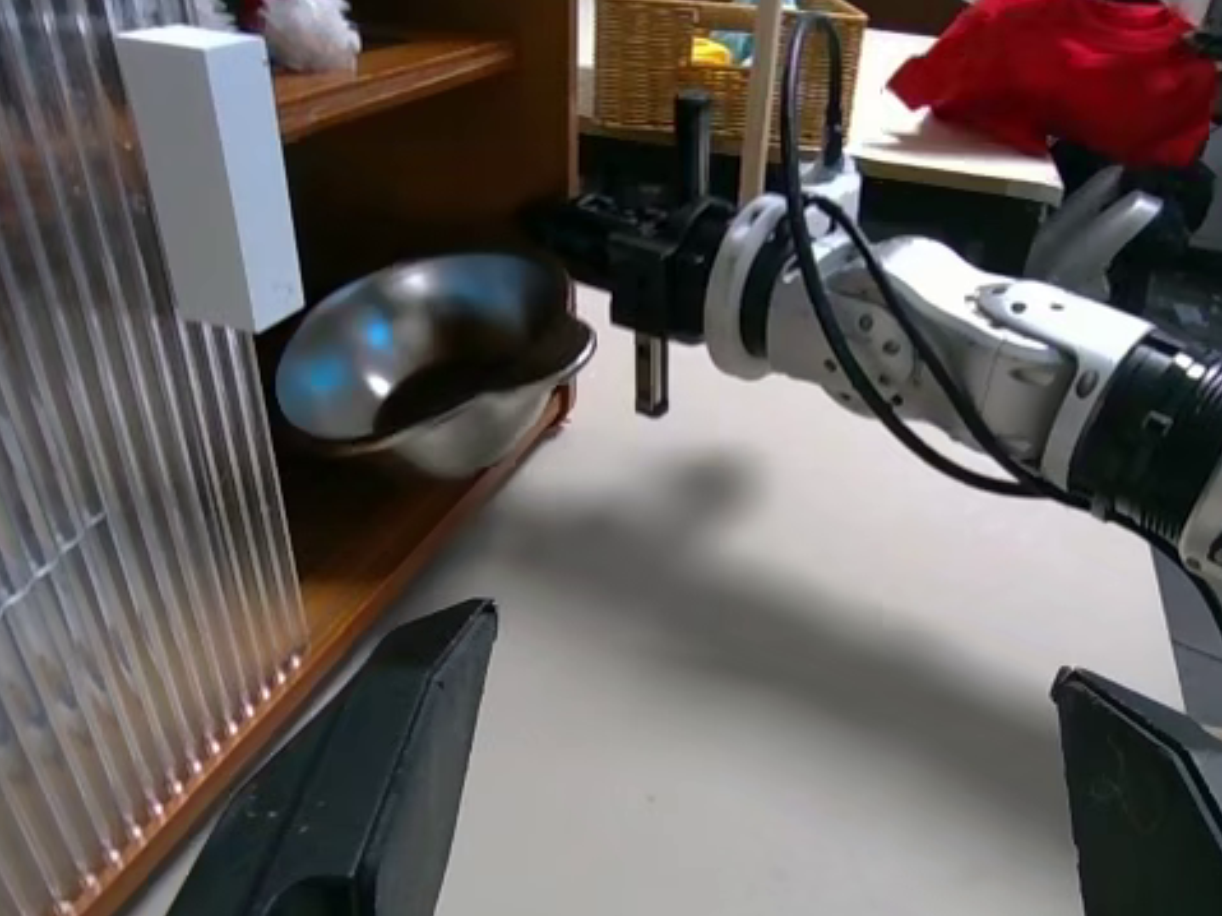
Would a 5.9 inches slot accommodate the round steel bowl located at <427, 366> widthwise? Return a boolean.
true
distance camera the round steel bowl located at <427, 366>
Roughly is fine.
16 inches
